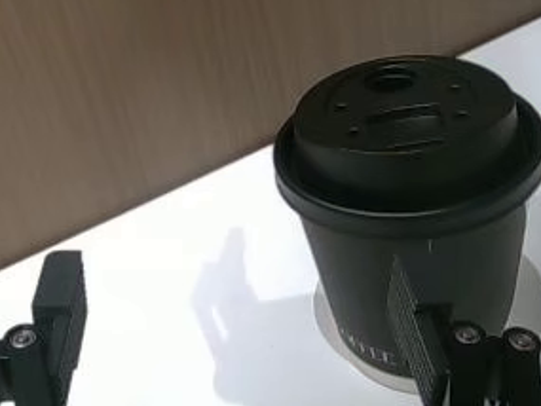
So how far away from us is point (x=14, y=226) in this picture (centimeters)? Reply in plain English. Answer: From the lens, point (x=14, y=226) is about 38.0 cm away.
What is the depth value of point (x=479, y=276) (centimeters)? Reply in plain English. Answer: From the lens, point (x=479, y=276) is about 23.3 cm away.
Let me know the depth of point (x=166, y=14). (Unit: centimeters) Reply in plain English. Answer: The estimated depth of point (x=166, y=14) from the camera is 37.0 cm.
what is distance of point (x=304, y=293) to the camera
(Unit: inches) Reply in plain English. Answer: The distance from the camera to point (x=304, y=293) is 12.7 in.
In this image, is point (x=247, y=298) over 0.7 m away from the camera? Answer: no
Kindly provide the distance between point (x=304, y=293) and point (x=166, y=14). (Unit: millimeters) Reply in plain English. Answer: The distance separating point (x=304, y=293) and point (x=166, y=14) is roughly 157 mm.
